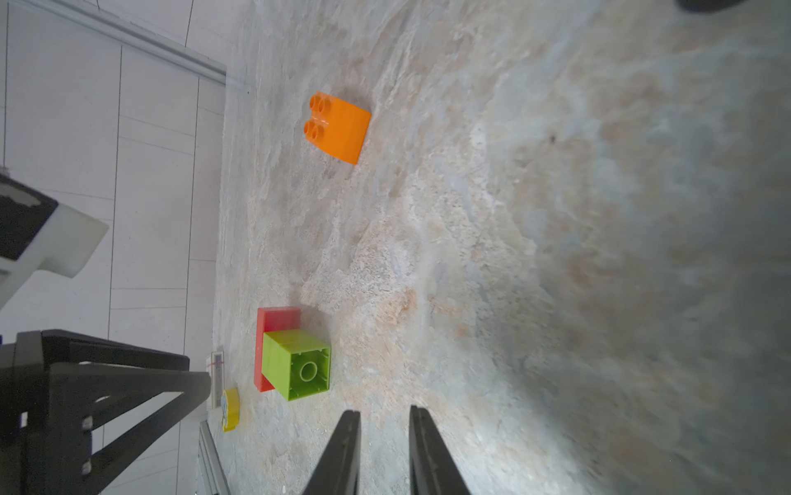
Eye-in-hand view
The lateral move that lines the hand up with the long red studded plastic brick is 9.5 cm to the left.
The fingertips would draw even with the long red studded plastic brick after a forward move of 13.4 cm.
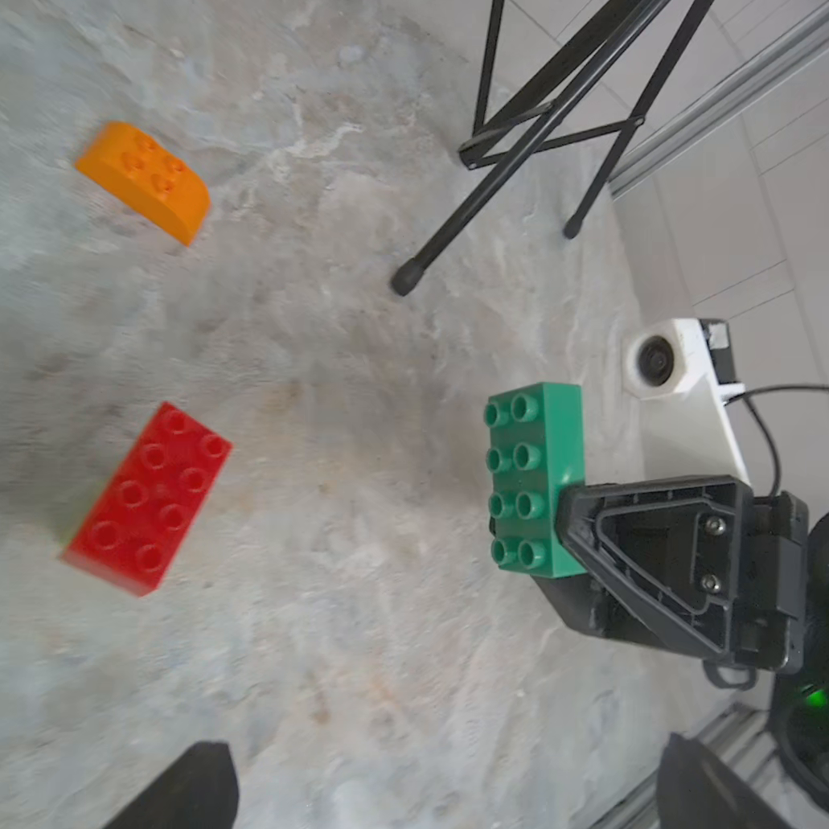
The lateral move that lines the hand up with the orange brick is 17.1 cm to the left.
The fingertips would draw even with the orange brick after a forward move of 25.7 cm.
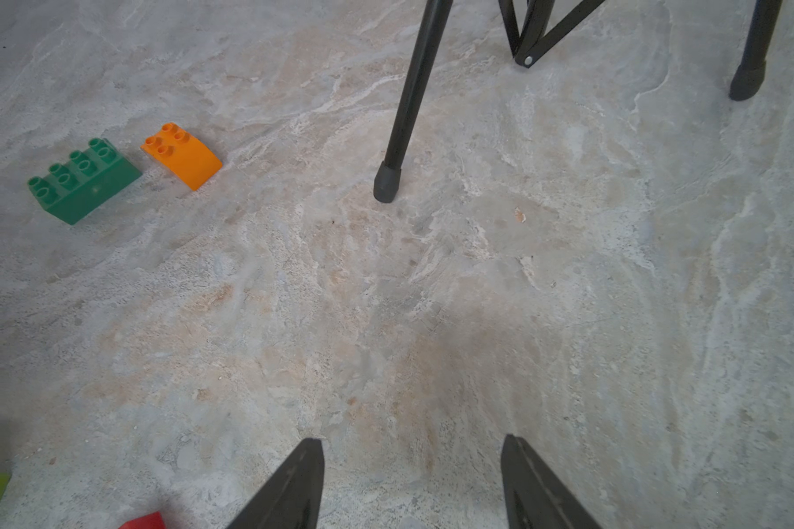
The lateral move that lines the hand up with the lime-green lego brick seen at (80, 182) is 25.9 cm to the left.
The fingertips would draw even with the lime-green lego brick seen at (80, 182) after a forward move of 17.5 cm.
